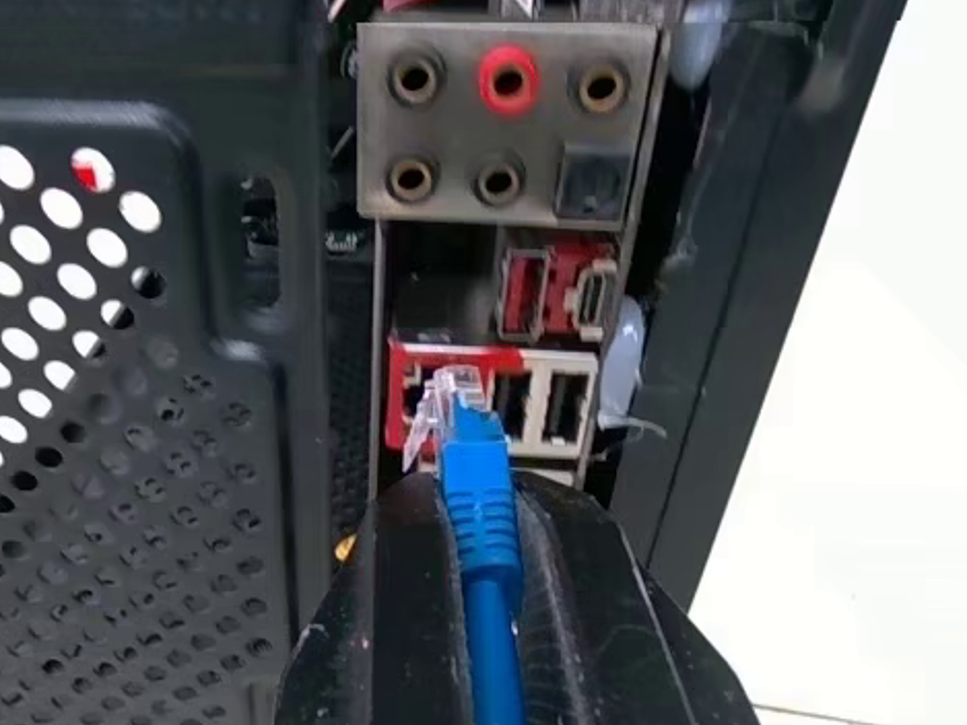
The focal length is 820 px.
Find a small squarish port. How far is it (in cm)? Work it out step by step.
Position in the image: (559, 431)
Endpoints: (560, 444), (572, 373)
Apparent size = √((572 − 560)² + (444 − 373)²) = 72 px
Actual size ≈ 1.2 cm
Distance from the camera = focal length × actual size / apparent size = 820 × 1.2 / 72 = 13.7 cm
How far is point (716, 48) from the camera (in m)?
0.102
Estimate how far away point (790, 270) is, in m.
0.118
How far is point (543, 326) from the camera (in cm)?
12.0
